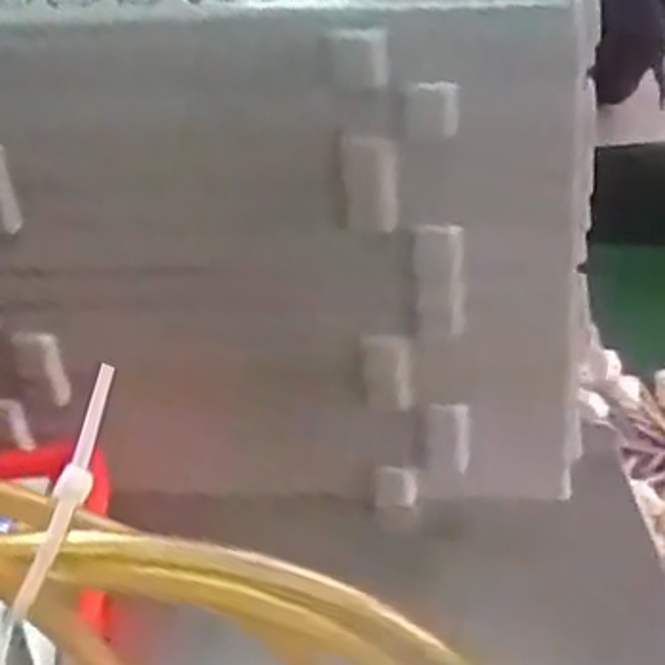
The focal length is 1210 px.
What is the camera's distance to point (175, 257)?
0.628 metres

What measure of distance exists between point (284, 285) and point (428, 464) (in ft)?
0.485

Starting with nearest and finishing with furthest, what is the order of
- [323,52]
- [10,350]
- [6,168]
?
[323,52], [6,168], [10,350]

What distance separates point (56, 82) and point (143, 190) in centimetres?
6.8

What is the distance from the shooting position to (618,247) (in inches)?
52.52

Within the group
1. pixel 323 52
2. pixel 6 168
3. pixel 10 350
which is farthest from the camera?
pixel 10 350

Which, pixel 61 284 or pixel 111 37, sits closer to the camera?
pixel 111 37

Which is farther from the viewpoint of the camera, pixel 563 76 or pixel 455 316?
pixel 455 316

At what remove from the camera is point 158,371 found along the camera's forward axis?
27.02 inches

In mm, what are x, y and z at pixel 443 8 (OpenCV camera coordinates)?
(50, -146, 544)

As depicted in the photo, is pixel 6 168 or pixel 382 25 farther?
pixel 6 168

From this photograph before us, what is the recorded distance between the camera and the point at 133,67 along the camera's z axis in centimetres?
55.8

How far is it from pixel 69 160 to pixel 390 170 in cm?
16.0

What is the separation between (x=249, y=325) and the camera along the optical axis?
2.148 feet

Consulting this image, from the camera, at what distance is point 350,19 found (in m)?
0.550

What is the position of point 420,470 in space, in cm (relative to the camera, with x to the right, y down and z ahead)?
(5.1, 8.0, 70.4)

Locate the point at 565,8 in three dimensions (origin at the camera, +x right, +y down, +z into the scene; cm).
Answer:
(10.4, -14.5, 54.0)

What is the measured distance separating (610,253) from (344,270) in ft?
2.551

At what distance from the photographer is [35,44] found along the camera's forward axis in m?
0.562

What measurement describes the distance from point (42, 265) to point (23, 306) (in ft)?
0.112

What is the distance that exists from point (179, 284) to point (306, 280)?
7.0cm

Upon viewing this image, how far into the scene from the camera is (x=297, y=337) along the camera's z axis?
65.4 cm

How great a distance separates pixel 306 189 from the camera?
1.927 ft
